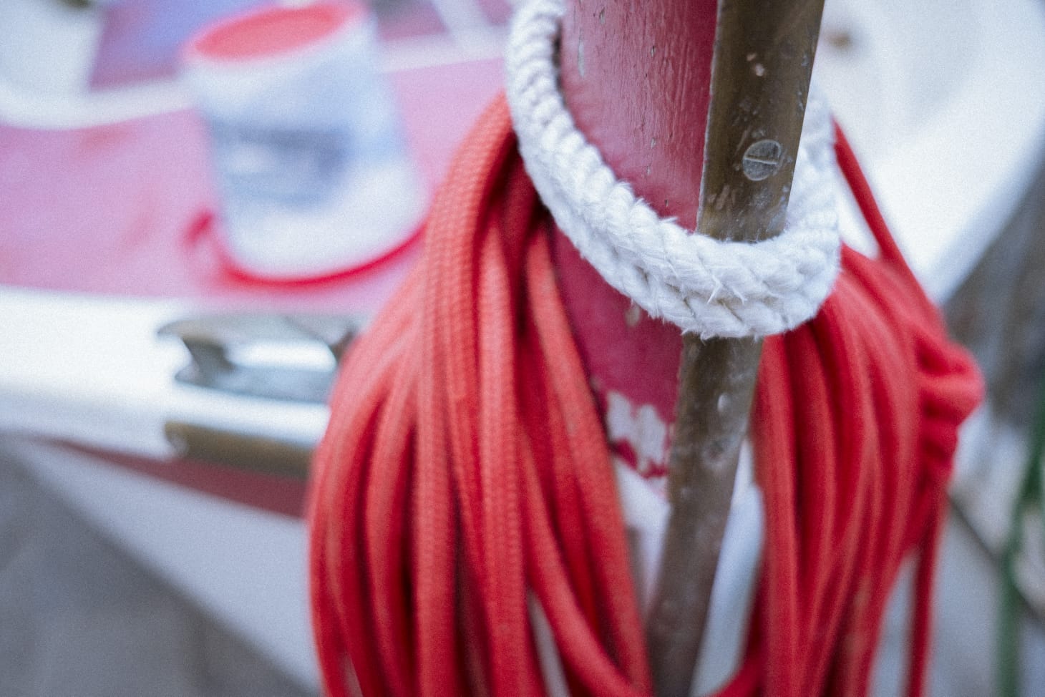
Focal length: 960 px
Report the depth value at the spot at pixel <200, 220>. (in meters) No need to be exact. 0.92 m.
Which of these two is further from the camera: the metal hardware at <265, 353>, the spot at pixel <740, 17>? The metal hardware at <265, 353>.
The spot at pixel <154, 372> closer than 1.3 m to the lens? Yes.
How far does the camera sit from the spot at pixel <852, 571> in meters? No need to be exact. 0.55 m.
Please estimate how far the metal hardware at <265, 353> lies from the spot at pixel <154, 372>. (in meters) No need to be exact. 0.09 m.
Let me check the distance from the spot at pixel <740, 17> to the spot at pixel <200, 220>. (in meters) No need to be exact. 0.69 m.
